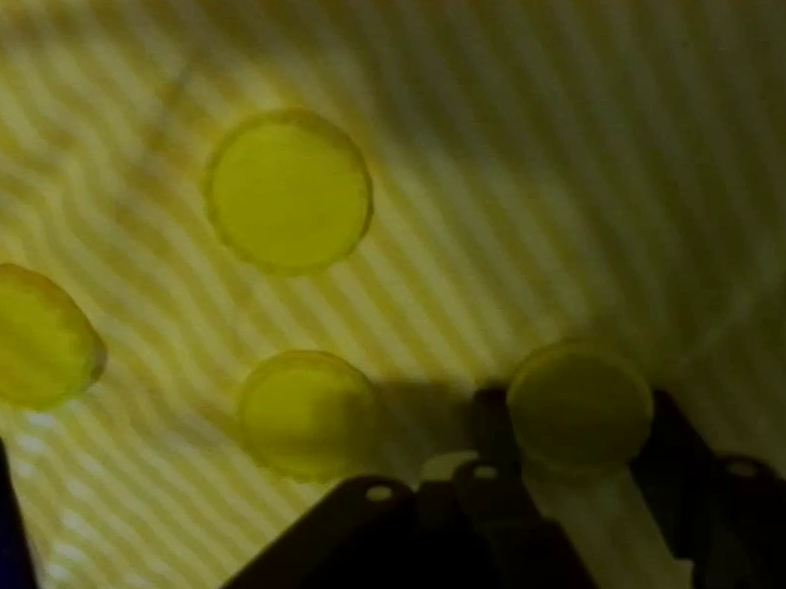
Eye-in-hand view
To crop this photo so the yellow chip at (580, 401) stays in but the half-shaded chip at (308, 414) is cut off, which side should I trim from, left or right? Answer: left
Viewed from the camera, which direction does the half-shaded chip at (308, 414) move if it trades places with the yellow chip at (580, 401): right or left? Answer: right
